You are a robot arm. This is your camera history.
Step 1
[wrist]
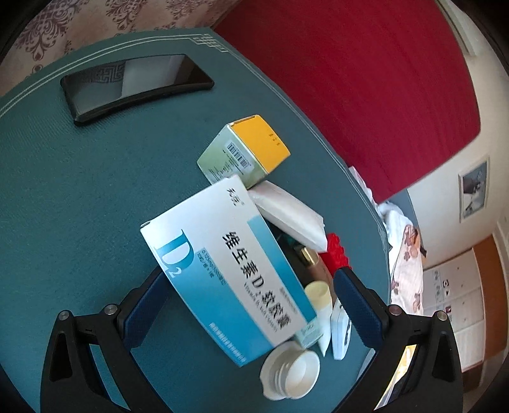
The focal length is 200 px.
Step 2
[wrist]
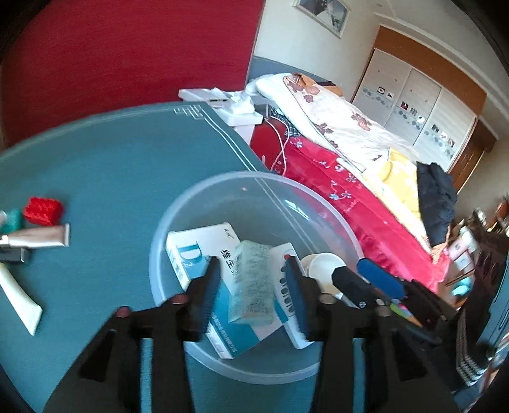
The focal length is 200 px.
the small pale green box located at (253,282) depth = 139 millimetres
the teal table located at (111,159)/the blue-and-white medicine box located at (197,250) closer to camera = The blue-and-white medicine box
